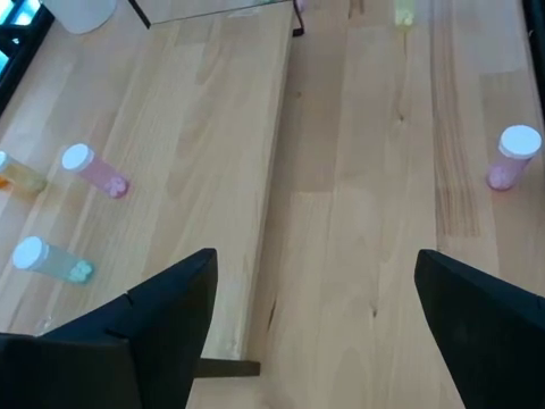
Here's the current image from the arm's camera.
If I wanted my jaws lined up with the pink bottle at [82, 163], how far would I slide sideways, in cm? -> 18.4 centimeters to the left
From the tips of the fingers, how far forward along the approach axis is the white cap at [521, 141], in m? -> 0.176 meters
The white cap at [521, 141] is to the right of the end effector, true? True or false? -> True
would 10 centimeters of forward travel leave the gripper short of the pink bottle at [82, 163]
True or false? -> True
